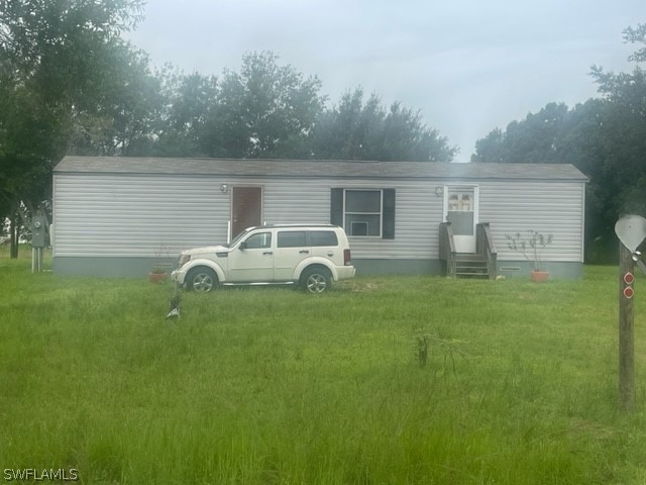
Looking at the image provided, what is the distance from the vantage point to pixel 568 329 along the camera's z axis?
12.8 metres

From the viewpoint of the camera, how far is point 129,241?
2344 cm

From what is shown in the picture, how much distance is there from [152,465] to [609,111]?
35378 mm

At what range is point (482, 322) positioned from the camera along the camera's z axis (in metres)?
13.2

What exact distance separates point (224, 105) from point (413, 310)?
29.0 m

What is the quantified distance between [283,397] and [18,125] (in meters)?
22.9

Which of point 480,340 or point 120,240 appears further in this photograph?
point 120,240

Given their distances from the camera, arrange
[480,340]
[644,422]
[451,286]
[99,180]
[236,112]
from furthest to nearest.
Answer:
[236,112] → [99,180] → [451,286] → [480,340] → [644,422]

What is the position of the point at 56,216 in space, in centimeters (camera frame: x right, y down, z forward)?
(-700, -68, 2322)

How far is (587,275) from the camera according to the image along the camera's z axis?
2538 cm

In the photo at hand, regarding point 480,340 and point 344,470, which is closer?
point 344,470

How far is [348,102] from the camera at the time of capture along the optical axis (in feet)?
145

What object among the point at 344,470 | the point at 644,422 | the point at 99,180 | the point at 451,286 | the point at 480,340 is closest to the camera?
the point at 344,470

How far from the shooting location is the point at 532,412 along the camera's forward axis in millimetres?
7902

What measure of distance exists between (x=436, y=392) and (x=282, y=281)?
1003 centimetres

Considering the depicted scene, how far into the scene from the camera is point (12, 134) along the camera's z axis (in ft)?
106

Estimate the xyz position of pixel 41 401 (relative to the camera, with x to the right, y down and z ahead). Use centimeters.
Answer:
(-255, 144, 804)

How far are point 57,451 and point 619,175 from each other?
3841 cm

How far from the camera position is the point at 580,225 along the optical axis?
23719mm

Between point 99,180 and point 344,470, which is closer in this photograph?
point 344,470

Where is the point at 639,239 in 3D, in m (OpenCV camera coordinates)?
(2.77, -0.02, 7.74)

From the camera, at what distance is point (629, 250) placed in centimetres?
786

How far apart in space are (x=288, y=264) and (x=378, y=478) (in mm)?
12287
